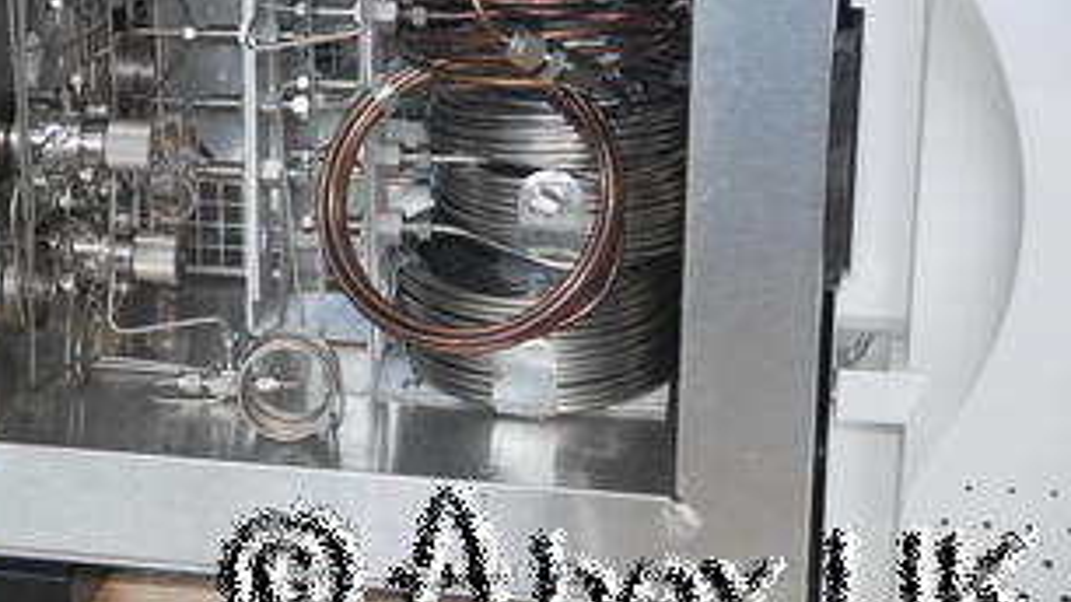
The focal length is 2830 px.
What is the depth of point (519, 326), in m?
1.070
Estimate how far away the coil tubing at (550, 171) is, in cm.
114.4
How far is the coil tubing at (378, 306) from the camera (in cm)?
108.0
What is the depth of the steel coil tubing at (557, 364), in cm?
116.7
